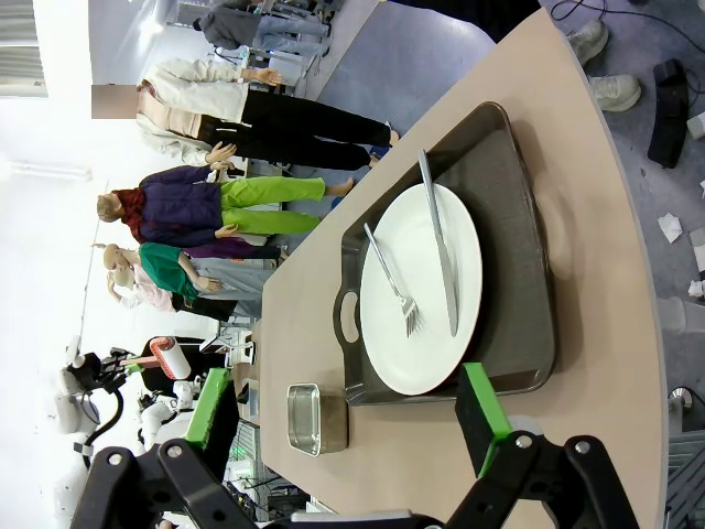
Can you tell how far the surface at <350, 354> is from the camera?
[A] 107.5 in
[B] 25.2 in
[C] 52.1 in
B
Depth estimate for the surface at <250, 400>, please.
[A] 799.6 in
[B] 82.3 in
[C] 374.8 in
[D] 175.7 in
B
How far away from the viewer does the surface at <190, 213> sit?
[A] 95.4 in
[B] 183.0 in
A
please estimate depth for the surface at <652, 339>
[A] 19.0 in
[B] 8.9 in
B
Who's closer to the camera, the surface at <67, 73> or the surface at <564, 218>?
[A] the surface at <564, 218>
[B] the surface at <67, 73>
A
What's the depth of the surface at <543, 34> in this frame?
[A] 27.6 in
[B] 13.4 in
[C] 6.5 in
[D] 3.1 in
B
